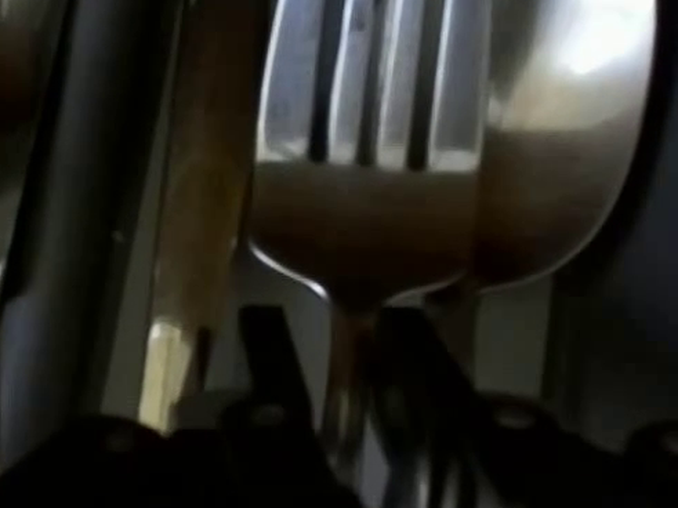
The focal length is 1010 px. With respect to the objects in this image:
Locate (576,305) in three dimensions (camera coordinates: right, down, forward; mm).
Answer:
(44, 10, 205)

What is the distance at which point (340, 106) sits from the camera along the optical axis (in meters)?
0.177

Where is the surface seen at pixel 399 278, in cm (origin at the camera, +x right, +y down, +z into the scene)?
(1.0, 0.4, 17.9)

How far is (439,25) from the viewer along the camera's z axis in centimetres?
18.5

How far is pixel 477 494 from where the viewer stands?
5.08 inches

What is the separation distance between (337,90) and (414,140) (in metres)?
0.017

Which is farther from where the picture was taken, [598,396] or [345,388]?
[598,396]

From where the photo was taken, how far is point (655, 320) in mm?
189

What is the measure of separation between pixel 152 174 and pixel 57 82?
0.086 feet

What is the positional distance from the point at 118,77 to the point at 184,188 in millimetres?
24

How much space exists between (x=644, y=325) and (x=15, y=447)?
11.2 cm

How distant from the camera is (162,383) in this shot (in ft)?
0.600

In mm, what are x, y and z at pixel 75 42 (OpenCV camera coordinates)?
(-49, -40, 184)

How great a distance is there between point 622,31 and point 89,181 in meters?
0.098

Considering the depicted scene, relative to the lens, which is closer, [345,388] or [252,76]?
[345,388]

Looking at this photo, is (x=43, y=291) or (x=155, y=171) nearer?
(x=43, y=291)

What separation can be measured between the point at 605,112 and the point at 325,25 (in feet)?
0.172

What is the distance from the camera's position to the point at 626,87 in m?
0.193

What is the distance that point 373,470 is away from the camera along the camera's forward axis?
165 mm

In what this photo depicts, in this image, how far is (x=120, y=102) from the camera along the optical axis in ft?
0.613

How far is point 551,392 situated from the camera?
205 millimetres
